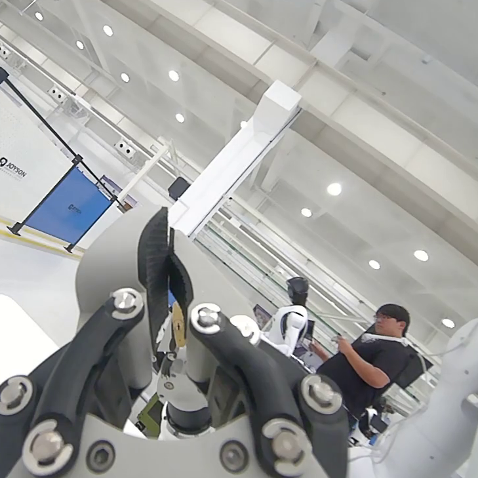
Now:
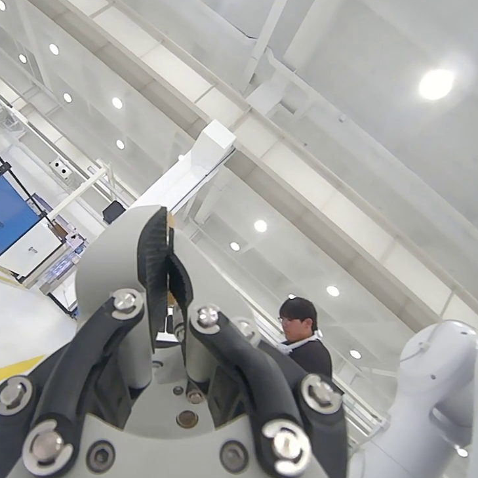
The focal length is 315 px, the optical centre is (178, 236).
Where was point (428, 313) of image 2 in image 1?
out of view
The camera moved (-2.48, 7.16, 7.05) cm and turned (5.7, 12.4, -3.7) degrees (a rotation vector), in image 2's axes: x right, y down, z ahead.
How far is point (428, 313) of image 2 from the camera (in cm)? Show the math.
In image 1: out of view, so can't triangulate
Depth by eye ~ 455.3 cm
